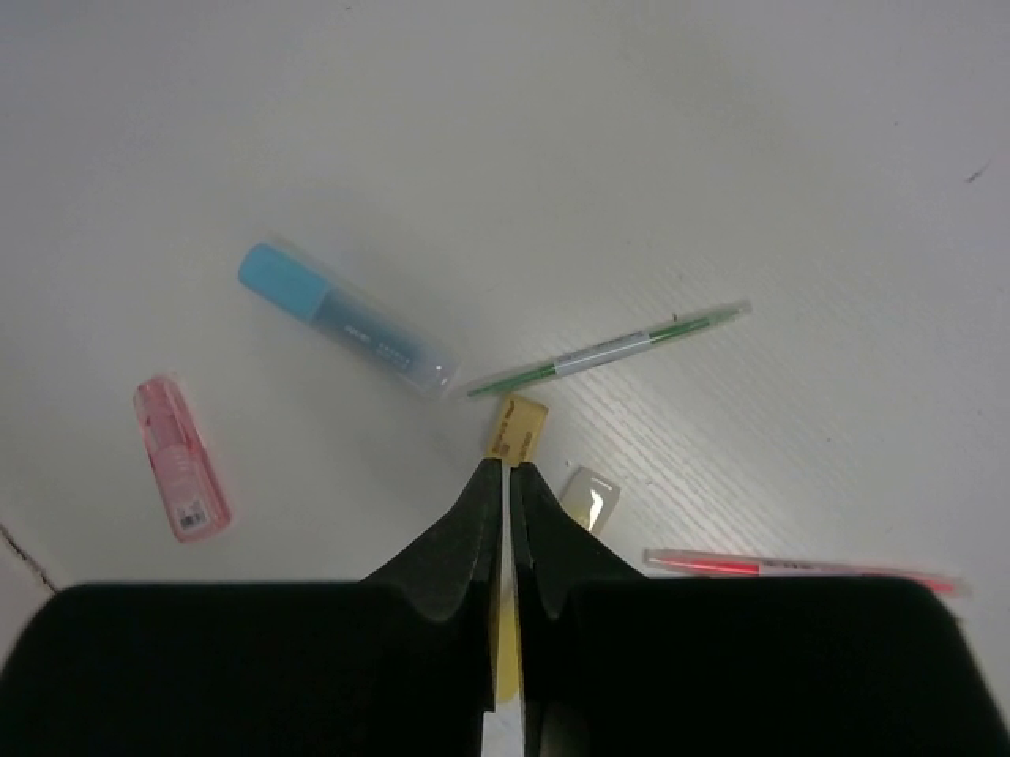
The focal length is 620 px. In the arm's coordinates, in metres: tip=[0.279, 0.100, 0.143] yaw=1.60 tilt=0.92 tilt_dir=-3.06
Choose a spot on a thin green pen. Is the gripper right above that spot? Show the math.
Thin green pen: at (619, 347)
Spot straight below the gripper: (530, 450)
Gap right in the image ≈ 0.043 m
Gap up in the image ≈ 0.050 m
Image right, in the arm's axes = (cos(yaw), sin(yaw)) = (cos(1.60), sin(1.60)) = (-0.029, 1.000)
Image up, in the arm's axes = (-sin(yaw), cos(yaw)) = (-1.000, -0.029)
Move = gap right × image right + gap up × image up = 0.043 × (-0.029, 1.000) + 0.050 × (-1.000, -0.029) = (-0.051, 0.042) m
New position = tip + move = (0.279, 0.100) + (-0.051, 0.042) = (0.228, 0.142) m
Length of the move = √((-0.051)² + 0.042²) = 0.066 m
Lined up (within 0.02 m)? 0.066 ≥ 0.02, so no
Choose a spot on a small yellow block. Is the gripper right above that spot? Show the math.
Small yellow block: at (521, 418)
Spot straight below the gripper: (530, 450)
Gap right in the image ≈ -0.005 m
Gap up in the image ≈ 0.015 m
Image right, in the arm's axes = (cos(yaw), sin(yaw)) = (cos(1.60), sin(1.60)) = (-0.029, 1.000)
Image up, in the arm's axes = (-sin(yaw), cos(yaw)) = (-1.000, -0.029)
Move = gap right × image right + gap up × image up = -0.005 × (-0.029, 1.000) + 0.015 × (-1.000, -0.029) = (-0.015, -0.005) m
New position = tip + move = (0.279, 0.100) + (-0.015, -0.005) = (0.264, 0.095) m
Length of the move = √((-0.015)² + (-0.005)²) = 0.016 m
Lined up (within 0.02 m)? 0.016 < 0.02, so yes
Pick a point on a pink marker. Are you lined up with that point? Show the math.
Pink marker: at (198, 511)
Spot straight below the gripper: (530, 450)
Gap right in the image ≈ -0.165 m
Gap up in the image ≈ -0.029 m
Image right, in the arm's axes = (cos(yaw), sin(yaw)) = (cos(1.60), sin(1.60)) = (-0.029, 1.000)
Image up, in the arm's axes = (-sin(yaw), cos(yaw)) = (-1.000, -0.029)
Move = gap right × image right + gap up × image up = -0.165 × (-0.029, 1.000) + (-0.029) × (-1.000, -0.029) = (0.034, -0.164) m
New position = tip + move = (0.279, 0.100) + (0.034, -0.164) = (0.313, -0.064) m
Length of the move = √(0.034² + (-0.164)²) = 0.167 m
Lined up (within 0.02 m)? 0.167 ≥ 0.02, so no
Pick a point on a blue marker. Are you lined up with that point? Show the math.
Blue marker: at (327, 306)
Spot straight below the gripper: (530, 450)
Gap right in the image ≈ -0.099 m
Gap up in the image ≈ 0.072 m
Image right, in the arm's axes = (cos(yaw), sin(yaw)) = (cos(1.60), sin(1.60)) = (-0.029, 1.000)
Image up, in the arm's axes = (-sin(yaw), cos(yaw)) = (-1.000, -0.029)
Move = gap right × image right + gap up × image up = -0.099 × (-0.029, 1.000) + 0.072 × (-1.000, -0.029) = (-0.069, -0.101) m
New position = tip + move = (0.279, 0.100) + (-0.069, -0.101) = (0.210, -0.001) m
Length of the move = √((-0.069)² + (-0.101)²) = 0.122 m
Lined up (within 0.02 m)? 0.122 ≥ 0.02, so no
